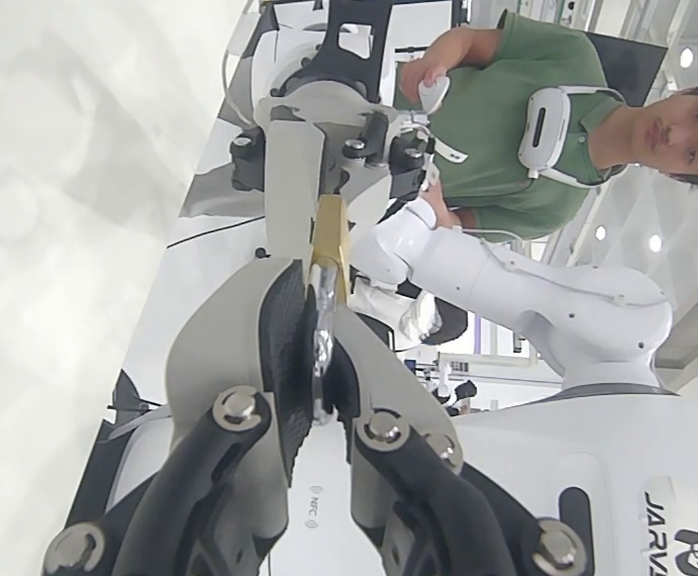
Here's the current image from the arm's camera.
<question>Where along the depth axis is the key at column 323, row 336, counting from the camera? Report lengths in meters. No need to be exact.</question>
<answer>0.11</answer>
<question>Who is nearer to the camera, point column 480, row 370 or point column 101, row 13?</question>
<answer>point column 101, row 13</answer>
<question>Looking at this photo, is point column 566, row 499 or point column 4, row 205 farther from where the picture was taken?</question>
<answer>point column 566, row 499</answer>
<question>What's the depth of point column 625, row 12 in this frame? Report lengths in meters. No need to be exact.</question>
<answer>4.74</answer>
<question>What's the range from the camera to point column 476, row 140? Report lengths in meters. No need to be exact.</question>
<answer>1.08</answer>
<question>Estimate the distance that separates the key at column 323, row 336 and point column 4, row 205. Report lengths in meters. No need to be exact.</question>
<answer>0.34</answer>
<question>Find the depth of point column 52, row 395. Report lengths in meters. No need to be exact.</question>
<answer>0.39</answer>
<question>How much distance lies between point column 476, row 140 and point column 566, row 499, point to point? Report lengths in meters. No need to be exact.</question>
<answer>0.85</answer>
